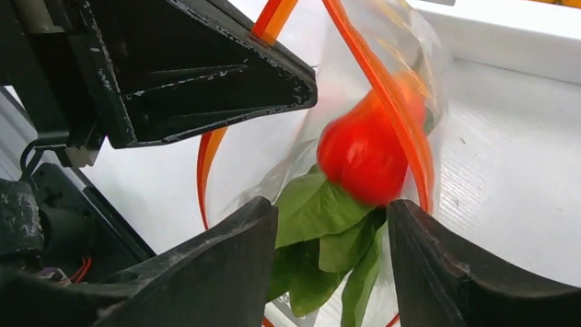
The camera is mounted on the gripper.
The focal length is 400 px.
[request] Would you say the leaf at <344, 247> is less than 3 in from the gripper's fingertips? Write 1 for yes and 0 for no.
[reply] 1
